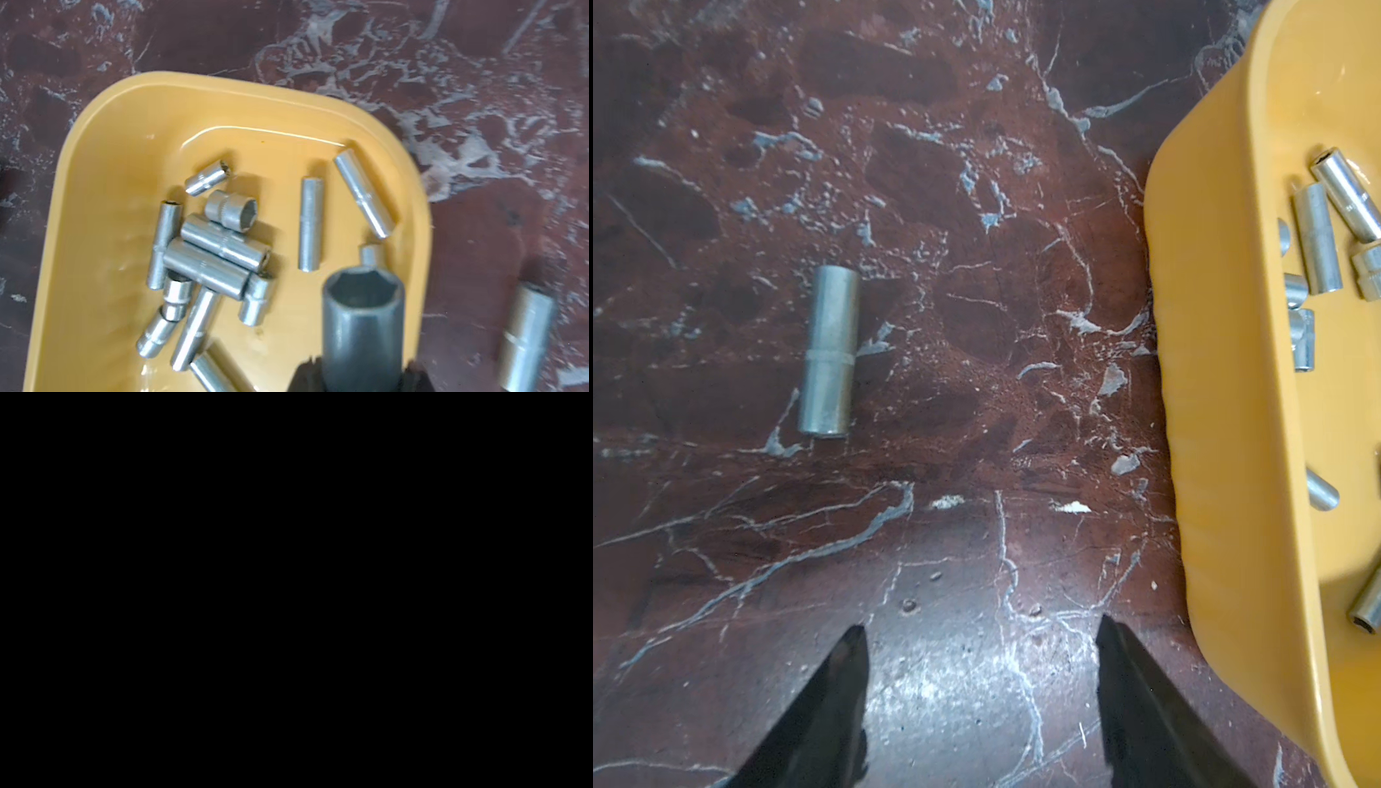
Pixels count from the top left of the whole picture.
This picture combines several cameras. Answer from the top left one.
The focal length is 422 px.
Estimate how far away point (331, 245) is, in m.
0.229
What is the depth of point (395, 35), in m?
0.229
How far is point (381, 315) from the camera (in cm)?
7.7
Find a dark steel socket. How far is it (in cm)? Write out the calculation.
Position in the image: (364, 327)
Endpoints: (325, 384), (399, 385)
Span in the image = √((399 − 325)² + (385 − 384)²) = 74 px
Physical span ≈ 1.4 cm
Distance from the camera = focal length × physical span / span in the image = 422 × 1.4 / 74 = 8.0 cm
